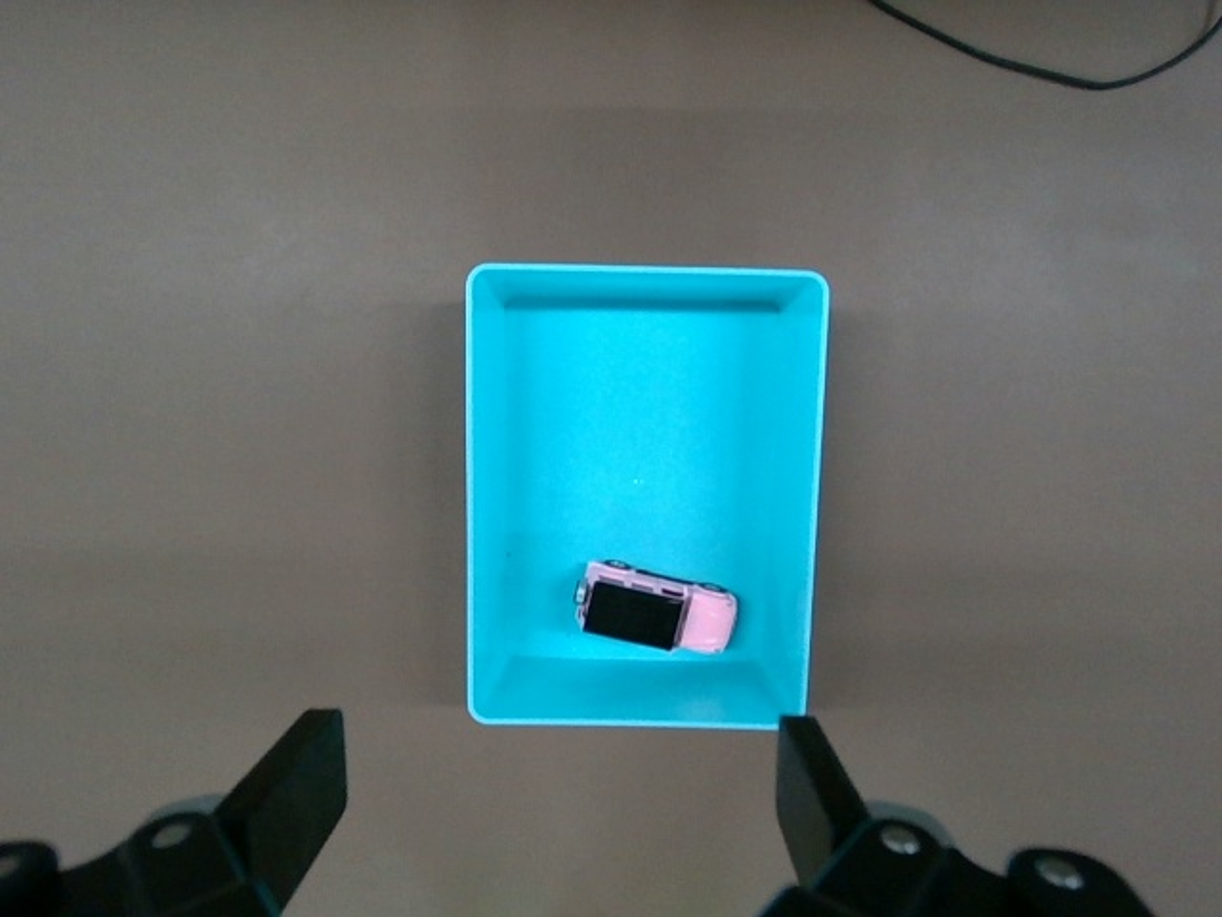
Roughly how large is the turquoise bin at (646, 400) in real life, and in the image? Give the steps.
Actual size ~ 31.9 cm
Edge pixels: (639, 724), (648, 268)
Size in pixels = sqrt((648 - 639)**2 + (724 - 268)**2) = 456 px
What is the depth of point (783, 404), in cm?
54.5
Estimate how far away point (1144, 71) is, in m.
0.562
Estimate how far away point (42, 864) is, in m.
0.110
